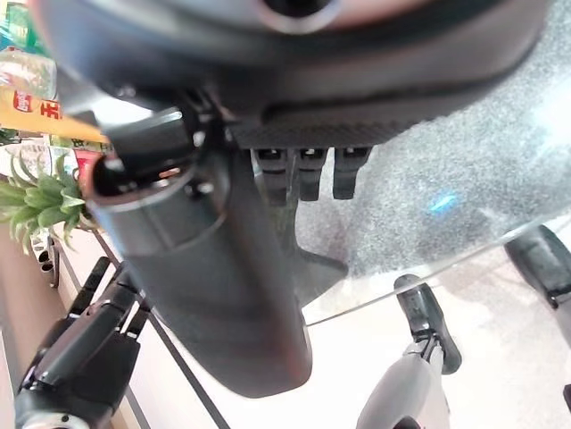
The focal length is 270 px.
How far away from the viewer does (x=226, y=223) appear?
0.193ft

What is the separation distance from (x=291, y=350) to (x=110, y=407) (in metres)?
0.27

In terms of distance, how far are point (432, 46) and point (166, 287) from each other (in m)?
0.07

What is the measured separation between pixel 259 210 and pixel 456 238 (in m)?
0.63

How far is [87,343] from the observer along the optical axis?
0.830 feet

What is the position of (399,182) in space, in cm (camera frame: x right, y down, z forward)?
(26.8, -9.3, 61.8)

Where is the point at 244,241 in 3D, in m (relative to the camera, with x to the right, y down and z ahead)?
(-0.009, 0.004, 0.064)

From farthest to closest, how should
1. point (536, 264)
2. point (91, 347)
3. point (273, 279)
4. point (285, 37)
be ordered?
1. point (536, 264)
2. point (91, 347)
3. point (273, 279)
4. point (285, 37)

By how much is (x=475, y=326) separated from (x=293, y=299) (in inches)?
24.18

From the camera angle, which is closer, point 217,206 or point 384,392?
point 217,206

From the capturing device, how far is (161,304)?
67 millimetres

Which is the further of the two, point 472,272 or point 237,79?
point 472,272

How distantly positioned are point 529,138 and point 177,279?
666 millimetres

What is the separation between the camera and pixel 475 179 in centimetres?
54.2

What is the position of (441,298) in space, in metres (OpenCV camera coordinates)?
(0.336, 0.158, 0.568)

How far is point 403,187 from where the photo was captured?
0.61 m

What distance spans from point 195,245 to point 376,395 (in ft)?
1.20

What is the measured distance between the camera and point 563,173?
47.2 centimetres

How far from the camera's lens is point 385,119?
0.198 feet

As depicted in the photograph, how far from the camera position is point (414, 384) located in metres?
0.35

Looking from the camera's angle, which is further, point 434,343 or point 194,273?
point 434,343

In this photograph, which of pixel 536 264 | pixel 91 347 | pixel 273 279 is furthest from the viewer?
pixel 536 264

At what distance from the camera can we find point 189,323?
71mm
